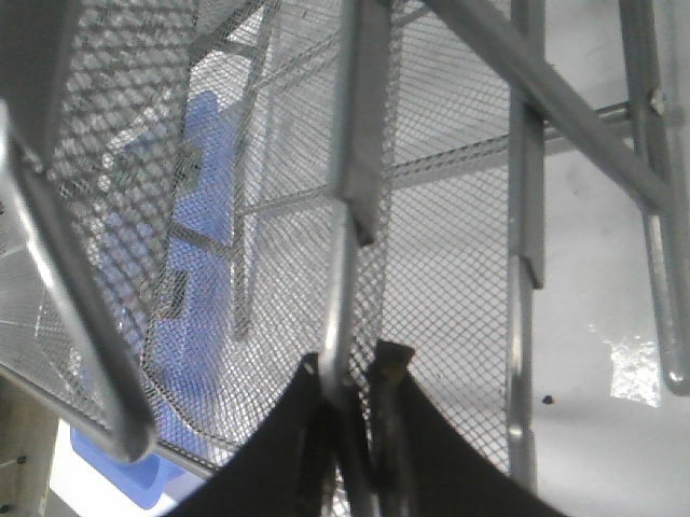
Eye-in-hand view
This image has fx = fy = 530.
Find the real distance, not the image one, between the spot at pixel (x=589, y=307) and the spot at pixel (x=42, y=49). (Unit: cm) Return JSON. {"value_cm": 19.0}
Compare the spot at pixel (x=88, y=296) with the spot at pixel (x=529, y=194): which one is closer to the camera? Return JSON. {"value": "spot at pixel (x=88, y=296)"}
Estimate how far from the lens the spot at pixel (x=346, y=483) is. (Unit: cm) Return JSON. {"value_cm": 9.5}
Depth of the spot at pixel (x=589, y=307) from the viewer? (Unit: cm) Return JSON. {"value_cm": 19.8}
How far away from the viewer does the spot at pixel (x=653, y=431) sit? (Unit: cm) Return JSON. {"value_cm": 17.5}
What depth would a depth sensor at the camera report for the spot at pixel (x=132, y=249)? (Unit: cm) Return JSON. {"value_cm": 16.7}
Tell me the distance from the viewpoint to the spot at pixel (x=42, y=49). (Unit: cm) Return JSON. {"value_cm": 7.1}
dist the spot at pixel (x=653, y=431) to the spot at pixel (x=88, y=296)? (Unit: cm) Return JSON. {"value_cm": 17.8}
